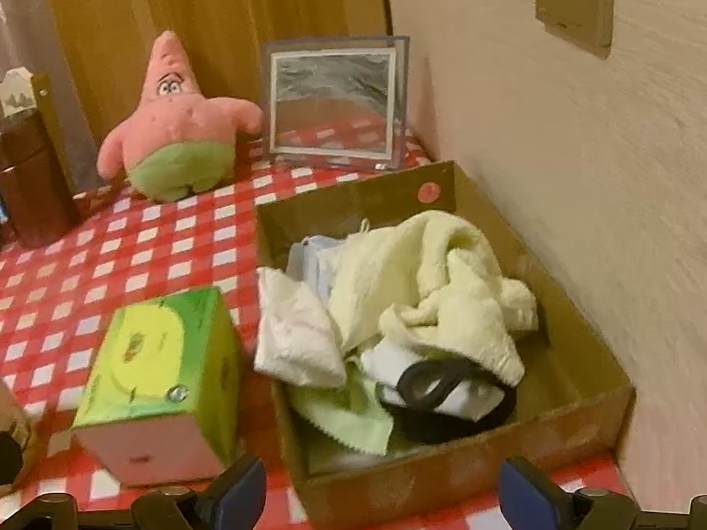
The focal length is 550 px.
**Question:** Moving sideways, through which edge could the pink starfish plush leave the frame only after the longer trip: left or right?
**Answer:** right

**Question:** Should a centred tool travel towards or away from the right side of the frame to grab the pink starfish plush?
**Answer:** away from

